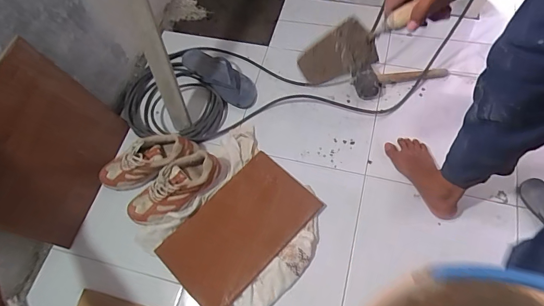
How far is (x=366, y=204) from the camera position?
3.267 ft

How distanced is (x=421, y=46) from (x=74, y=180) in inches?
44.44

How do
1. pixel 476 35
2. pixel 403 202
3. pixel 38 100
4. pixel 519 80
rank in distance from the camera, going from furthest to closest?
pixel 476 35 > pixel 403 202 > pixel 38 100 > pixel 519 80

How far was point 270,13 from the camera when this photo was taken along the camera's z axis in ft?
4.438

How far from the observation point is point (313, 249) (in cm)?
94.7

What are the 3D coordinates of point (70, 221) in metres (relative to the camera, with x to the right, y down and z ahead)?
(-0.572, 0.195, 1.072)

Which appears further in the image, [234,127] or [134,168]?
[234,127]

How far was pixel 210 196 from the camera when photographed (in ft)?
3.396

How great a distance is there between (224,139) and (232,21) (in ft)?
1.706

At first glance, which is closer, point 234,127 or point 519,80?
point 519,80

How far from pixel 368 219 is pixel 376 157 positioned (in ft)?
0.604

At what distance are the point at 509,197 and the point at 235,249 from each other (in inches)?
29.25

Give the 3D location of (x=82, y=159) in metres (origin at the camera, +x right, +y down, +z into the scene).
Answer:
(-0.544, 0.019, 1.082)

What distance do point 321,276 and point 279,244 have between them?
0.431ft

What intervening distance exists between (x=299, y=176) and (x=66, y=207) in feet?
2.154

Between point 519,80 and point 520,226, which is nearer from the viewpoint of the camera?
point 519,80

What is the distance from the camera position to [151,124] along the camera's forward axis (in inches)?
45.58

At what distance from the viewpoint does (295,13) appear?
4.313 ft

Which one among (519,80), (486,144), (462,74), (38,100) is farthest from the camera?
(462,74)

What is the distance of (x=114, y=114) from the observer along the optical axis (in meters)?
1.187

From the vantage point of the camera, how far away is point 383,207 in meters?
0.998

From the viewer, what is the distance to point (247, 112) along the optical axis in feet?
3.800

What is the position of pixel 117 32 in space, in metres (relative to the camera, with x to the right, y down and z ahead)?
(-0.479, -0.375, 1.152)
